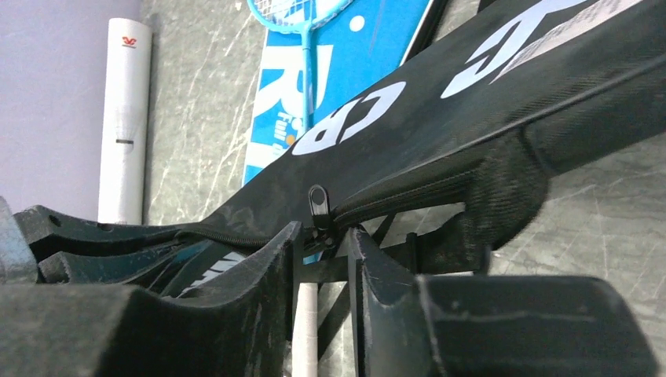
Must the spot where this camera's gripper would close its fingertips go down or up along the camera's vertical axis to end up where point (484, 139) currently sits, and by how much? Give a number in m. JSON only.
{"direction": "up", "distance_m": 0.034}

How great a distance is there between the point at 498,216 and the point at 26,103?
76.0 cm

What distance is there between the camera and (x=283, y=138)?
1.249ft

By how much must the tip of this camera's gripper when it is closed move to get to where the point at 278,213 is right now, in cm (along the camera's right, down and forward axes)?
(-3.2, -0.2, 6.2)

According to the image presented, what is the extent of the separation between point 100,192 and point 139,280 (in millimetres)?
488

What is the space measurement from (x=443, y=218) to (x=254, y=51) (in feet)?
1.068

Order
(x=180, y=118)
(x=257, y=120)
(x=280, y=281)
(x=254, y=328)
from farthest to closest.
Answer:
(x=180, y=118) > (x=257, y=120) > (x=280, y=281) > (x=254, y=328)

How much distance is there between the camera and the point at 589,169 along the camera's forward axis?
0.753ft

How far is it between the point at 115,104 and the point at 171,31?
156 millimetres

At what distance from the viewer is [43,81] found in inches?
23.03

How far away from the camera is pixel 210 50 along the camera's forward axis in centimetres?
50.5

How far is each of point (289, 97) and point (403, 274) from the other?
0.325m

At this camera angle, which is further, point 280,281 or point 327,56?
point 327,56

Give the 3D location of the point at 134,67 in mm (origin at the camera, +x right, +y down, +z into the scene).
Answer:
(-352, -205, 582)

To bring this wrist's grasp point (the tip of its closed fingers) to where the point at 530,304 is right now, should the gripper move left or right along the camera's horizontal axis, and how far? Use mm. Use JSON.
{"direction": "right", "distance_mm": 24}

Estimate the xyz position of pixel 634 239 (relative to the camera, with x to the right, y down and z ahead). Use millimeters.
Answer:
(187, 34, 214)

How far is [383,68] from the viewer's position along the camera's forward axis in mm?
314

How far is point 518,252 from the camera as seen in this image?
0.830 feet

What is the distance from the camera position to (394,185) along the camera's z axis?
0.140 m

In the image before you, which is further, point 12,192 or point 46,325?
point 12,192

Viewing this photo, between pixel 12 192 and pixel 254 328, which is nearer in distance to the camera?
pixel 254 328

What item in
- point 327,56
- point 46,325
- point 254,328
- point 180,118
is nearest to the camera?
point 46,325

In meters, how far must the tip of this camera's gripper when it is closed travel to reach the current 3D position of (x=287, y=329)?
0.048

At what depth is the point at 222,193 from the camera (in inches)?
18.67

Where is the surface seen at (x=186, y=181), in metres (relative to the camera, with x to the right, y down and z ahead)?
(-0.239, -0.008, 0.532)

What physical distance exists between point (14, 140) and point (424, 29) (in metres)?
0.686

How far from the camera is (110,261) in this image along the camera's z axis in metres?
0.188
